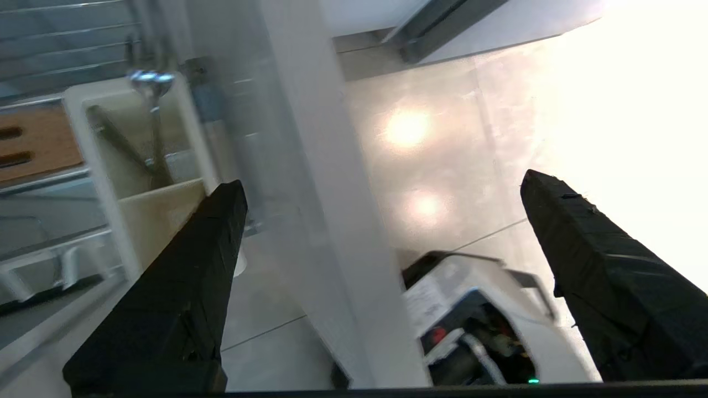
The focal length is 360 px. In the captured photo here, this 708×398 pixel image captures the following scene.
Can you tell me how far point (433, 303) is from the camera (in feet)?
2.389

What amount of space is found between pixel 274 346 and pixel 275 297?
0.120 m

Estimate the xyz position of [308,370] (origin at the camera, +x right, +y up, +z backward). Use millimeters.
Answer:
(-114, -409, -885)

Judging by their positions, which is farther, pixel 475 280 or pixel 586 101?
pixel 586 101

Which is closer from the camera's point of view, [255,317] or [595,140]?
[255,317]

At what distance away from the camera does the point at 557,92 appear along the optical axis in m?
1.176

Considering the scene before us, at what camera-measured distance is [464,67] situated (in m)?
1.035

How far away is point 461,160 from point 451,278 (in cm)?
42.3

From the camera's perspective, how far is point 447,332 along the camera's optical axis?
74.2 cm

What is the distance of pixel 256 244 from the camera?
2.755 ft

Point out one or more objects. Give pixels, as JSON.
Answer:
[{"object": "slotted wooden strip", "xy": [34, 144]}, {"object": "white utensil caddy", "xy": [144, 166]}]

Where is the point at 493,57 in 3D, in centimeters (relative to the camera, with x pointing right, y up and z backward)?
(41.7, 44.0, -107.0)

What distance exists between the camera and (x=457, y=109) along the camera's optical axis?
103.0cm

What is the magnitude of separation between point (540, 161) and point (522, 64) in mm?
309

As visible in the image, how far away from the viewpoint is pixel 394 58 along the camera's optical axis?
0.954 m

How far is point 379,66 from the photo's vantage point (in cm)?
94.0

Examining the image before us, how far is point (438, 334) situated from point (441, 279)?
0.111 metres
